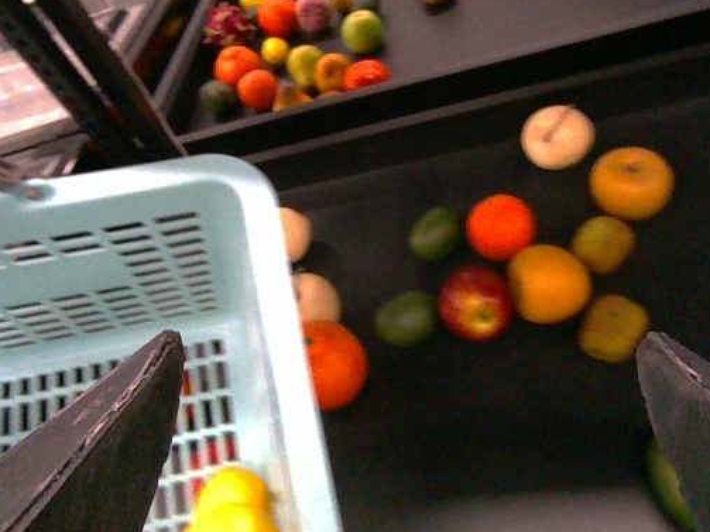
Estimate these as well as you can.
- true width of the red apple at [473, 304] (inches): 3.1
